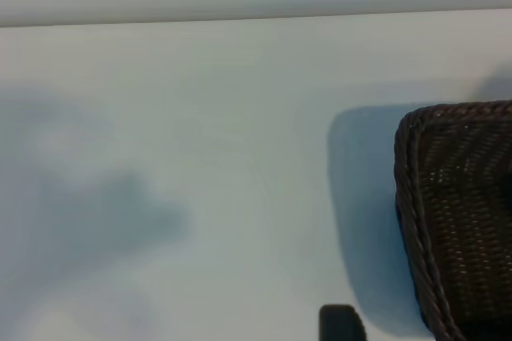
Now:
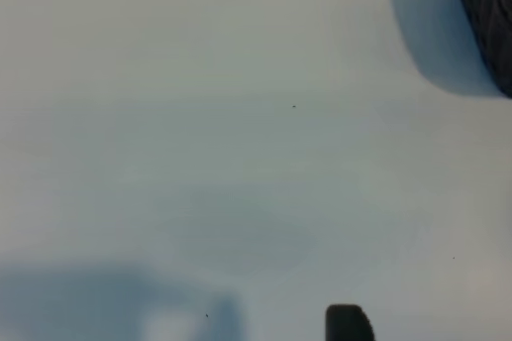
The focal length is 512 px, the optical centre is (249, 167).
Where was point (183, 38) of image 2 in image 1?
[145, 261]
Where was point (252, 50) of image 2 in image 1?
[211, 274]
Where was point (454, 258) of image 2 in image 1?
out of view
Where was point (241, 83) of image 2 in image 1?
[200, 320]
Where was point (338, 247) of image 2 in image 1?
out of view
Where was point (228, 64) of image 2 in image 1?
[188, 295]
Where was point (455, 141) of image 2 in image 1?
out of view
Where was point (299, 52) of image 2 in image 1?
[256, 274]
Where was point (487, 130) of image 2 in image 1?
out of view
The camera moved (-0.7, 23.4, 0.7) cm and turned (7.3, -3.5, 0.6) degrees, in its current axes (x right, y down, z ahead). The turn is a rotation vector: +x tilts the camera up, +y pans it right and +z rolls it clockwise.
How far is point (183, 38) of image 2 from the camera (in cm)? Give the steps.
Same point in image 1: (145, 261)
Lens distortion: small
Corrected for the turn = (145, 261) rotated by (-7.3, 3.5, -0.6) degrees = (176, 330)
Parallax in y = 330 − 38 = 292 px
Pixels from centre = 330 − 167 = 163 px
Depth = (focal length × move down − pixels from centre × move ahead) / parallax = (512 × 23.4 − 163 × 0.7) / 292 = (11980.8 − 114.1) / 292 = 11866.7 / 292 = 40.6 cm
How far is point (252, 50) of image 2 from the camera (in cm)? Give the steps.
Same point in image 1: (211, 274)
Lens distortion: small
Corrected for the turn = (211, 274) rotated by (-7.3, 3.5, -0.6) degrees = (243, 344)
Parallax in y = 344 − 50 = 294 px
Pixels from centre = 344 − 167 = 177 px
Depth = (focal length × move down − pixels from centre × move ahead) / parallax = (512 × 23.4 − 177 × 0.7) / 294 = (11980.8 − 123.9) / 294 = 11856.9 / 294 = 40.3 cm
